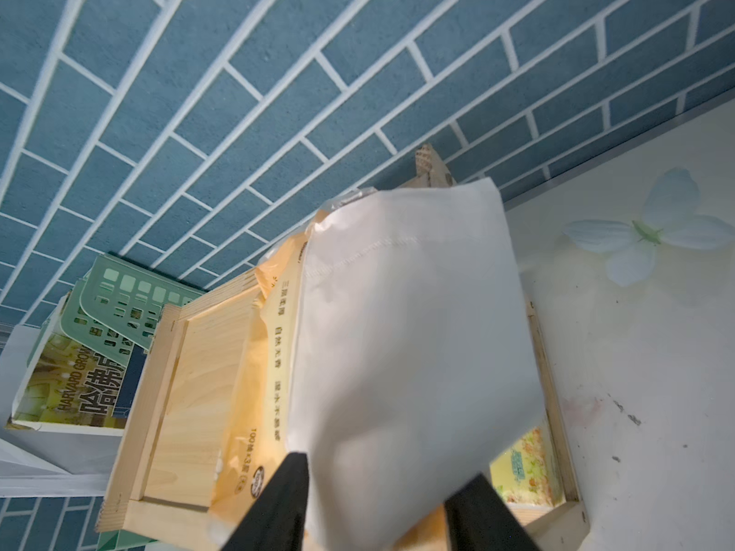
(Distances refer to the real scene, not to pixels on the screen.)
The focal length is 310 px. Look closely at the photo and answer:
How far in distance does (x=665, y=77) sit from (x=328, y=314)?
0.383 meters

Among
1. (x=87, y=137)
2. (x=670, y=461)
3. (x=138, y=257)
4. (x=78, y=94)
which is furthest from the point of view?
(x=138, y=257)

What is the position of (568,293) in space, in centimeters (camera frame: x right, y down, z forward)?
(20.2, 1.7, 31.2)

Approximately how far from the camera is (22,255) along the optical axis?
427mm

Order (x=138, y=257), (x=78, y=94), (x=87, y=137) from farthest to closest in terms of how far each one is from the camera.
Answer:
(x=138, y=257) → (x=87, y=137) → (x=78, y=94)

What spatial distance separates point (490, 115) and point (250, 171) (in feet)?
0.831

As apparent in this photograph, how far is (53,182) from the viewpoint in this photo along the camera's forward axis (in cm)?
33.5

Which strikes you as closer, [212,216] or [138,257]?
[212,216]

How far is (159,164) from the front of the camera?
1.072ft

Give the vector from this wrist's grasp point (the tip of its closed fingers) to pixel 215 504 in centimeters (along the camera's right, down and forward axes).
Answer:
(-6.3, 3.5, 3.1)

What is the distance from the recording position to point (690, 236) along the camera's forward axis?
27.1 centimetres

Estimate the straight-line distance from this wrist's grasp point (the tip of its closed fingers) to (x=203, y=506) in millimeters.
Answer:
168

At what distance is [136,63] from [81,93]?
61mm

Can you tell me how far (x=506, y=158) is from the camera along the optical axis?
35.1cm

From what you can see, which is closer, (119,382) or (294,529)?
(294,529)

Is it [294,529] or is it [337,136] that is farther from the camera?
[337,136]

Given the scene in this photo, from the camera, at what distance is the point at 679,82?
11.49 inches

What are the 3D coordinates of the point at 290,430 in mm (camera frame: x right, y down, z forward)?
(-26, 49, 104)

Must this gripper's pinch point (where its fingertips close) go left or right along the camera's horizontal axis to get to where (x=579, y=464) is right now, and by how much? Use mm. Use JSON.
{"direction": "right", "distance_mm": 178}

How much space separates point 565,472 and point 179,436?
0.305 m

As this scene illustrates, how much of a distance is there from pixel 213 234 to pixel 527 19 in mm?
399

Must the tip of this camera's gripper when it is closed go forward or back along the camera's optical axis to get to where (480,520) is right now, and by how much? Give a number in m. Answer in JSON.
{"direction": "back", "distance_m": 0.029}

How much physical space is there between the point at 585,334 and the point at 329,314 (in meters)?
0.284

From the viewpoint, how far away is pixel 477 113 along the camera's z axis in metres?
0.305

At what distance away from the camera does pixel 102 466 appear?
0.523 meters

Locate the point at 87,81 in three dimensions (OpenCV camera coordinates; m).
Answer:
(-0.229, -0.148, 0.258)

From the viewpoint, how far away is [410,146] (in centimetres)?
33.0
